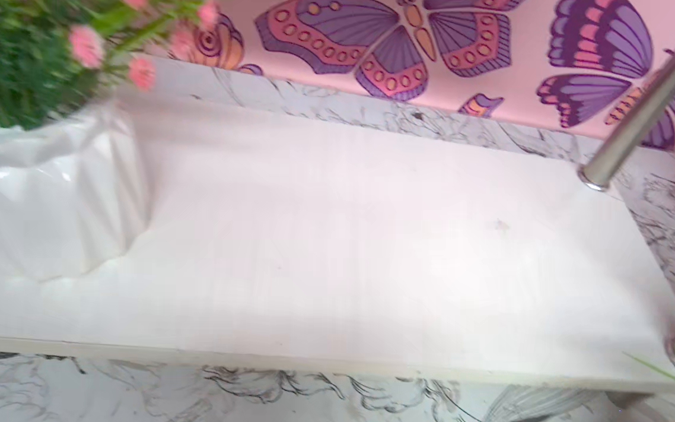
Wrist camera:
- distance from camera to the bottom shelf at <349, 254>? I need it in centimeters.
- 26.0 cm
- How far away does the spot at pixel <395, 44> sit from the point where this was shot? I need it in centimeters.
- 49.7 cm
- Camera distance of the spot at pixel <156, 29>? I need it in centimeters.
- 14.6 cm
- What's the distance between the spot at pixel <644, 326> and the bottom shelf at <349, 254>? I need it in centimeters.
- 20.9 cm
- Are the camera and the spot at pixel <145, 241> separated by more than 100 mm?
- Yes
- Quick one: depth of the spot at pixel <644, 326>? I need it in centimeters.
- 25.4 cm
